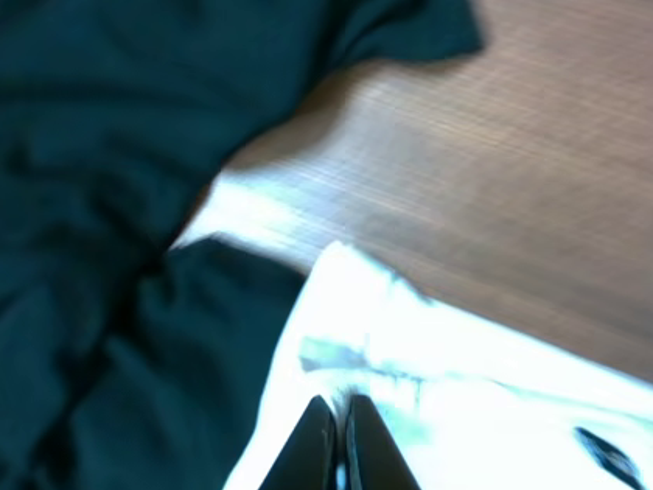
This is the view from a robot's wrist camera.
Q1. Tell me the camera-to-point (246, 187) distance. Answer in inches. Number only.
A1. 9.9

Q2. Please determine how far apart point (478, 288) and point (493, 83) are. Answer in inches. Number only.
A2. 3.8

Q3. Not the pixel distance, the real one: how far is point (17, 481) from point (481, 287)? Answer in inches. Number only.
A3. 9.1

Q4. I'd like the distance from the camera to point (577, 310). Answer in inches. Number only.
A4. 8.6

